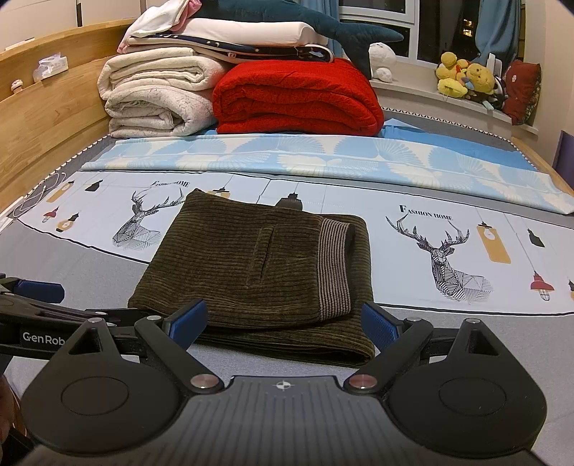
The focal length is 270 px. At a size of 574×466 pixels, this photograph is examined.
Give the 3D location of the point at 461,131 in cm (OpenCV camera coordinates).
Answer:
(88.2, -54.7, 106.1)

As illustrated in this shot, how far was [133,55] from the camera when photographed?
83.2 centimetres

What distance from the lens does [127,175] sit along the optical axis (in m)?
0.754

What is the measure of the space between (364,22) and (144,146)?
188.5 centimetres

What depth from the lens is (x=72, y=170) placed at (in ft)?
2.796

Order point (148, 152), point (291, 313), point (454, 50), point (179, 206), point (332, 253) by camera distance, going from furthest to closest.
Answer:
1. point (454, 50)
2. point (148, 152)
3. point (179, 206)
4. point (332, 253)
5. point (291, 313)

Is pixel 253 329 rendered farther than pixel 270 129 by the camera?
No

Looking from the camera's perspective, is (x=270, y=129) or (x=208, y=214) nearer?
(x=208, y=214)

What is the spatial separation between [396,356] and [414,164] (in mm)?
808

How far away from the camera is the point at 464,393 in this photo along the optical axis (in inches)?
1.81

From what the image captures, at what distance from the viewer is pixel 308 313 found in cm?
30.6

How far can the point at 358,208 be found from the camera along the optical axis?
582mm

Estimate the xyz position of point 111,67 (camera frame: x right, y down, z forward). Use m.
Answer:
(-0.818, -0.812, 0.870)

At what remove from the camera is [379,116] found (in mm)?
834

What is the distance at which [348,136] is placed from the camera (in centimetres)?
86.2

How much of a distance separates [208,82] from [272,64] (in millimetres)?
264

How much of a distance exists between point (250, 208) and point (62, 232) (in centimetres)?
55.3

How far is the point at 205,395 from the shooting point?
5.2 centimetres

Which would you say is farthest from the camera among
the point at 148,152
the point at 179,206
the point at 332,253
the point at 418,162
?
the point at 148,152

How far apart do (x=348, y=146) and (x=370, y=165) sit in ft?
0.432

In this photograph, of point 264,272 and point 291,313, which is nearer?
point 291,313

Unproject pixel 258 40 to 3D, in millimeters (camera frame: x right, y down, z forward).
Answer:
(-100, -736, 790)

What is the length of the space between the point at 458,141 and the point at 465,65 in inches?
24.79
